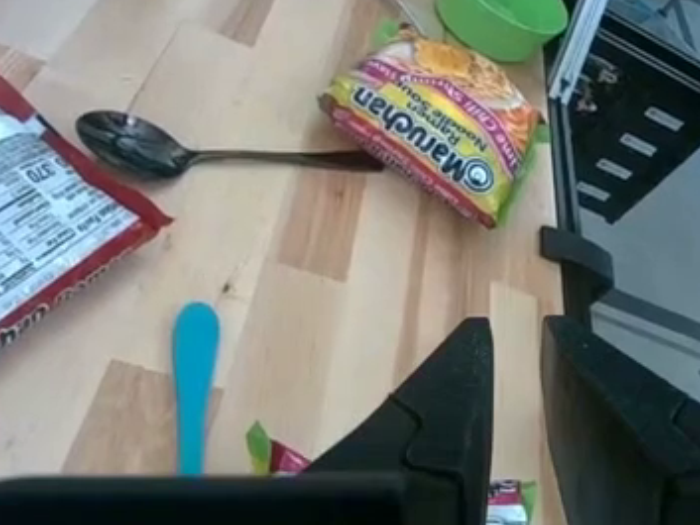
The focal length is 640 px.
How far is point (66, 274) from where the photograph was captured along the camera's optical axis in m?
0.273

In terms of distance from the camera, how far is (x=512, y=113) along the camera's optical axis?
0.407m

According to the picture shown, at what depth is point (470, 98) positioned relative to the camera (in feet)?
1.313

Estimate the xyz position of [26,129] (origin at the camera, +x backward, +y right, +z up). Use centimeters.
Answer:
(-28.7, -13.0, 5.5)

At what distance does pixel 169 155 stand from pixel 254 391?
0.415 feet

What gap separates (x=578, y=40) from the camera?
52.7cm

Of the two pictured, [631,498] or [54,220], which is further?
[54,220]

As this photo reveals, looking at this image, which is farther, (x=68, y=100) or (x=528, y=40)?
(x=528, y=40)

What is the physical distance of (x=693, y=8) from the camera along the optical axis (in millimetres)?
2575

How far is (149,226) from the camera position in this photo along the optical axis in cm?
30.4

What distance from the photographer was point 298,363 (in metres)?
0.312

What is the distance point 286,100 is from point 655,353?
159.0 cm

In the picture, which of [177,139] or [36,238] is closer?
[36,238]

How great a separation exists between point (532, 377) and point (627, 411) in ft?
0.989

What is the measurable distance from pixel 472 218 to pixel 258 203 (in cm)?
13.7

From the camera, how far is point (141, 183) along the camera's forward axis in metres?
0.337

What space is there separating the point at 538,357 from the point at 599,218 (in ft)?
1.595

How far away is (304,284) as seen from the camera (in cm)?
33.8

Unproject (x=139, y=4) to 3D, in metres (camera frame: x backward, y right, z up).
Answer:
(-0.409, -0.125, 0.156)

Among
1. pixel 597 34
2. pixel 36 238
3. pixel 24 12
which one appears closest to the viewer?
pixel 36 238

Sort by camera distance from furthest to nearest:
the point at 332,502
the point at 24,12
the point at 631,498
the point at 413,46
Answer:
the point at 413,46, the point at 24,12, the point at 631,498, the point at 332,502

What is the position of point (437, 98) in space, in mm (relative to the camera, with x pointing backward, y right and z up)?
(-390, 54, 101)

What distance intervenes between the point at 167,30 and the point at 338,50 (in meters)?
0.113
